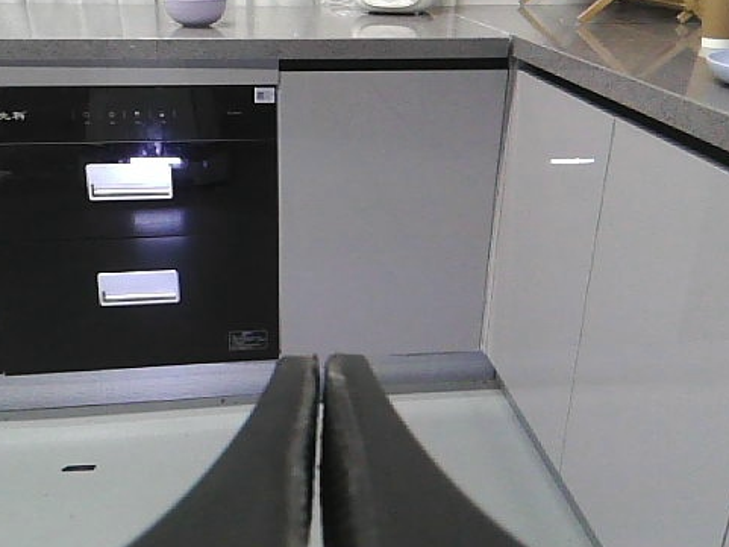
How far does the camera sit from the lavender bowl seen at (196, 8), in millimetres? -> About 1456 mm
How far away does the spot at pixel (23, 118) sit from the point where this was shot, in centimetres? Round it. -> About 139 cm
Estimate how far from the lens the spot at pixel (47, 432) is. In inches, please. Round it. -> About 64 in
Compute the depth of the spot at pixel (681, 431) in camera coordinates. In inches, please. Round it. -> About 39 in
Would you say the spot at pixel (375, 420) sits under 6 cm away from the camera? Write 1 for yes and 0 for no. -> 0
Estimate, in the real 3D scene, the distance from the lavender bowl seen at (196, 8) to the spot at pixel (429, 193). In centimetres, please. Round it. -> About 61 cm
